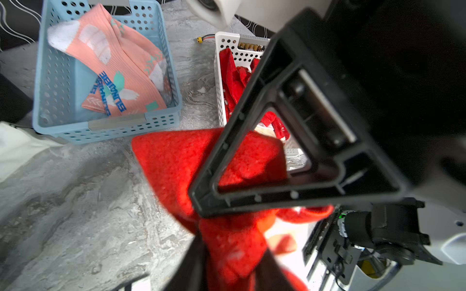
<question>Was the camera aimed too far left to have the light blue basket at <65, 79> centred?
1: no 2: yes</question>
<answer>1</answer>
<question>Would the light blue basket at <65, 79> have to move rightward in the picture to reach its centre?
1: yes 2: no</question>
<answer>1</answer>
